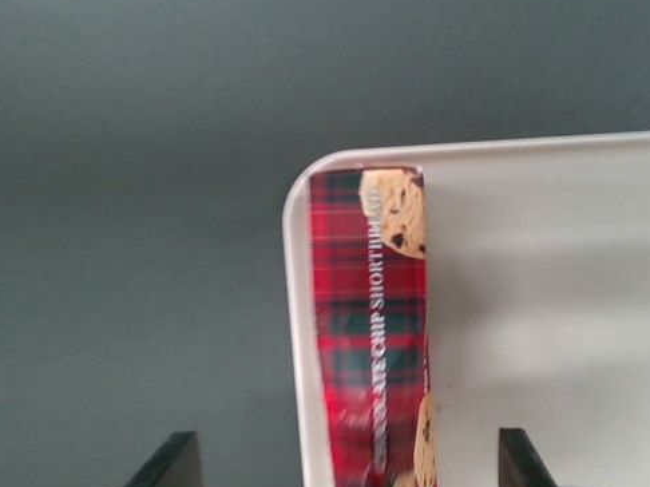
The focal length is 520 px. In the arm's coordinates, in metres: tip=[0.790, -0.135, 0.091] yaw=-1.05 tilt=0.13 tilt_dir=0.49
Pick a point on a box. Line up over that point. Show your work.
Box: pixel (375, 380)
Where the gripper would land: (345, 432)
Error right in the image ≈ 0.010 m
Error up in the image ≈ 0.020 m
Image right, in the arm's axes = (cos(yaw), sin(yaw)) = (cos(-1.05), sin(-1.05)) = (0.498, -0.867)
Image up, in the arm's axes = (-sin(yaw), cos(yaw)) = (0.867, 0.498)
Move = error right · image right + error up · image up = 0.010 · (0.498, -0.867) + 0.020 · (0.867, 0.498) = (0.022, 0.001) m
Goal = tip + move = (0.790, -0.135) + (0.022, 0.001) = (0.812, -0.134) m
Length of the move = √(0.022² + 0.001²) = 0.022 m
Lined up before the move (within 0.02 m)? 0.022 ≥ 0.02, so no
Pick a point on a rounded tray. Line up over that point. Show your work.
Rounded tray: pixel (619, 341)
Where the gripper would land: (345, 432)
Error right in the image ≈ 0.119 m
Error up in the image ≈ 0.015 m
Image right, in the arm's axes = (cos(yaw), sin(yaw)) = (cos(-1.05), sin(-1.05)) = (0.498, -0.867)
Image up, in the arm's axes = (-sin(yaw), cos(yaw)) = (0.867, 0.498)
Move = error right · image right + error up · image up = 0.119 · (0.498, -0.867) + 0.015 · (0.867, 0.498) = (0.072, -0.096) m
Goal = tip + move = (0.790, -0.135) + (0.072, -0.096) = (0.862, -0.231) m
Length of the move = √(0.072² + (-0.096)²) = 0.120 m
Lined up before the move (within 0.02 m)? 0.120 ≥ 0.02, so no
